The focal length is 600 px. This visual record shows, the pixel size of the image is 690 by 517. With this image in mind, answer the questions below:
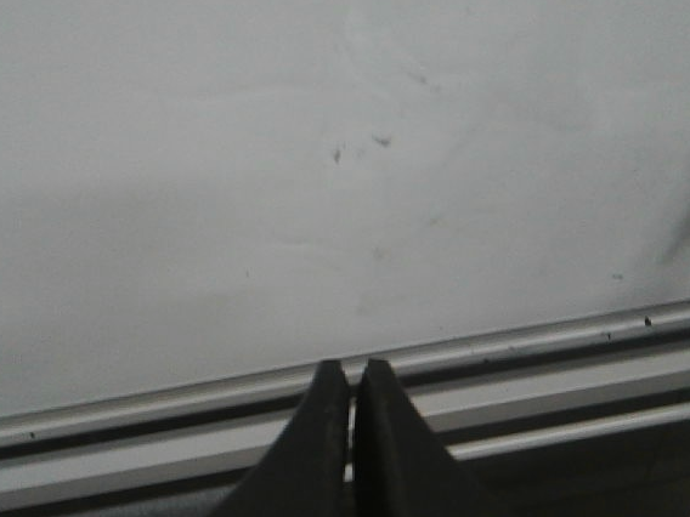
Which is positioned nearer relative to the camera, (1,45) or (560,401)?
(1,45)

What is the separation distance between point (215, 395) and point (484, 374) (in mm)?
144

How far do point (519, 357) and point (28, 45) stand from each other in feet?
0.856

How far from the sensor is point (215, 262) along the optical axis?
0.815ft

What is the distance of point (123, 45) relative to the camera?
186mm

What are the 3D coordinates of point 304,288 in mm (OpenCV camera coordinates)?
(-18, 13, 264)

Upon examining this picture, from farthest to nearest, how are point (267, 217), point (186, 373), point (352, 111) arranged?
1. point (186, 373)
2. point (267, 217)
3. point (352, 111)

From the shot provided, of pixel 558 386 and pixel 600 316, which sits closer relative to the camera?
pixel 600 316

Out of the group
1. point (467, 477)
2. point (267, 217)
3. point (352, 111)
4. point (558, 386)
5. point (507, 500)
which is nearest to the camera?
point (467, 477)

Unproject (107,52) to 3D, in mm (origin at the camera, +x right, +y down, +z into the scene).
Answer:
(-74, -64, 187)

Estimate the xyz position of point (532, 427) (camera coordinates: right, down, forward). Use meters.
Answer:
(0.115, 0.103, 0.371)

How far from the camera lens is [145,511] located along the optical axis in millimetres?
367

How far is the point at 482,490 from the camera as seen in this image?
7.4cm

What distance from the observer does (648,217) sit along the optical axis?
10.18 inches

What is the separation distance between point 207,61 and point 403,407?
14.2 cm

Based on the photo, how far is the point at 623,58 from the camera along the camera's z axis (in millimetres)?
208

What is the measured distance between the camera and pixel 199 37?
0.187 meters

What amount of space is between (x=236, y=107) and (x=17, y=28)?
0.068m

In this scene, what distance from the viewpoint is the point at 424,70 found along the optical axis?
7.98 inches

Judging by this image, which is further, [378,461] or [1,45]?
[1,45]

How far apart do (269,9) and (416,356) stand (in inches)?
7.19

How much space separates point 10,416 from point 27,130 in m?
0.160

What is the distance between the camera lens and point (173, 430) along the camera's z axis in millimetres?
333
